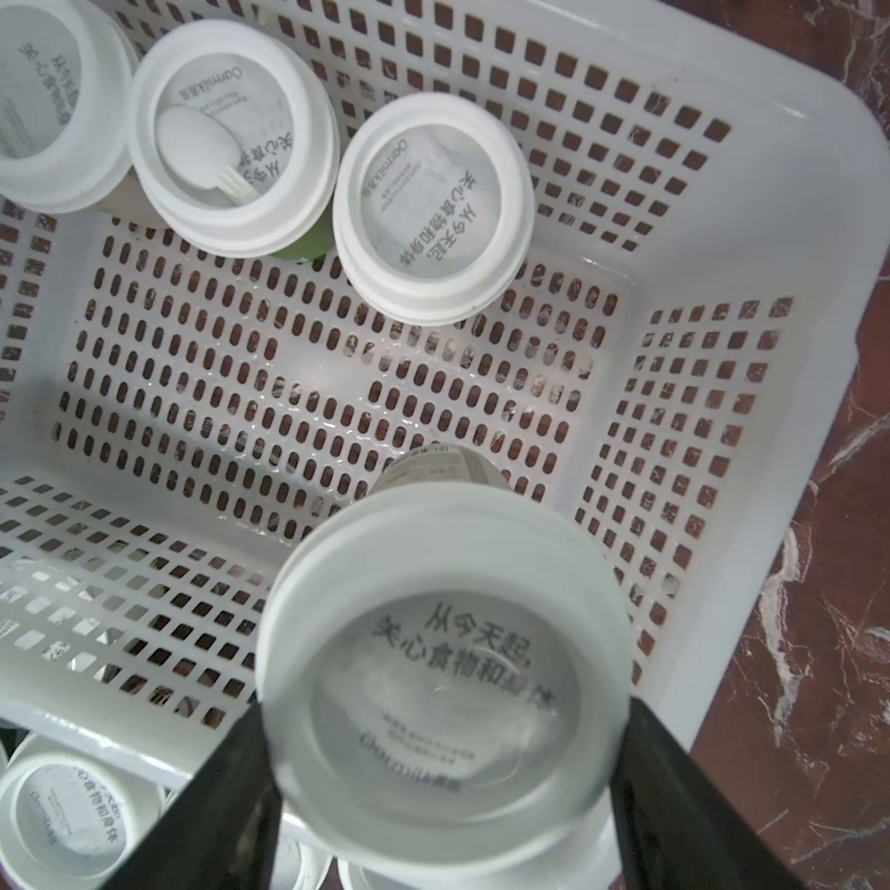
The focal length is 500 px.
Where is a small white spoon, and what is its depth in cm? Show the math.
Position in the image: (200, 153)
Edge pixels: (161, 112), (251, 201)
Size in pixels = √((251 − 161)² + (201 − 112)²) = 127 px
Physical size ≈ 4.2 cm
Depth = focal length × physical size ÷ size in pixels = 500 × 4.2 ÷ 127 = 16.5 cm
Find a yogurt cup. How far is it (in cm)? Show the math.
Position in the image: (432, 214)
Edge pixels: (337, 195), (532, 224)
Size in pixels = √((532 − 337)² + (224 − 195)²) = 197 px
Physical size ≈ 6.8 cm
Depth = focal length × physical size ÷ size in pixels = 500 × 6.8 ÷ 197 = 17.3 cm
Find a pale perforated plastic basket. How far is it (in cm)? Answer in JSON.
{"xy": [72, 412], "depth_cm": 26.2}
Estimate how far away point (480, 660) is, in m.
0.082
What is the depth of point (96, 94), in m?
0.173
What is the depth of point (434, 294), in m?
0.174
